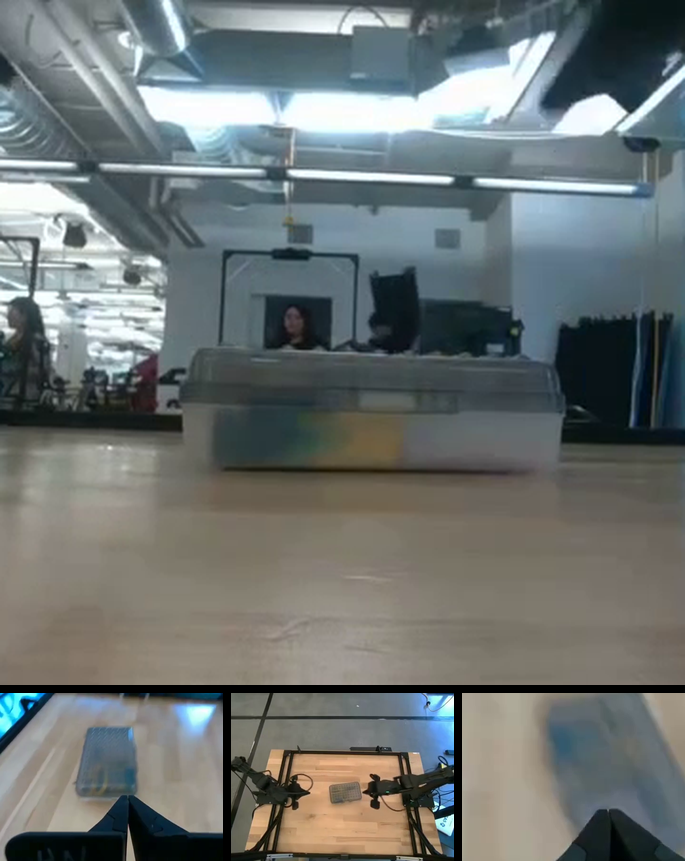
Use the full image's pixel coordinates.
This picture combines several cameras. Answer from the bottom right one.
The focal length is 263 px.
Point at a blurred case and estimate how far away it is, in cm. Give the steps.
Pixel: (618, 756)
Edge pixels: (562, 804), (668, 751)
Size in the image = √((668 − 562)² + (804 − 751)²) = 119 px
Real size ≈ 15.7 cm
Distance from the camera = focal length × real size / size in the image = 263 × 15.7 / 119 = 34.7 cm
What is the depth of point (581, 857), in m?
0.068
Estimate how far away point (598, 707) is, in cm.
37.3
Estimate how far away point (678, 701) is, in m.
0.388
